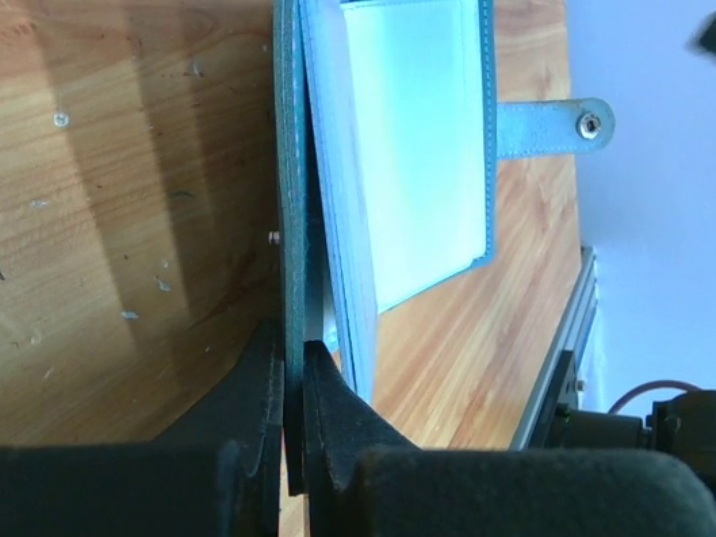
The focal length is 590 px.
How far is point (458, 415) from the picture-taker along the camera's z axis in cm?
29.6

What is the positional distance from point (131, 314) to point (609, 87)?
637mm

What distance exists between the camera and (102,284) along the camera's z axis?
0.363 ft

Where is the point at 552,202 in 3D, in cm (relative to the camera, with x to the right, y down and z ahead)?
(15.9, -5.4, 49.8)

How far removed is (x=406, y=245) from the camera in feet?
0.649

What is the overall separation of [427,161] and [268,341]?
9.1cm

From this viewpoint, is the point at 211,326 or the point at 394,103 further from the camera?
the point at 394,103

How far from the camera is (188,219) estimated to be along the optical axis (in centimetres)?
13.2

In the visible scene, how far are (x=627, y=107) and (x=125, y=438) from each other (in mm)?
651

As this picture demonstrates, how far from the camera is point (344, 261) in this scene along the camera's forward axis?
116 mm

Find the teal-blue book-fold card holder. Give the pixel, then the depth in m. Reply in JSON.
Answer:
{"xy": [406, 150], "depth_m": 0.189}

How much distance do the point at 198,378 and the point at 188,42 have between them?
78 millimetres

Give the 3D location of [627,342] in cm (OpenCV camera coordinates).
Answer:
(32.9, 9.2, 75.0)

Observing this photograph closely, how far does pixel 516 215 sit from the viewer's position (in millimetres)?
396

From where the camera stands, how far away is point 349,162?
4.77 inches

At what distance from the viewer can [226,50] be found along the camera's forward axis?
143mm

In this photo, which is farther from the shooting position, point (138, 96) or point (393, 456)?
point (138, 96)
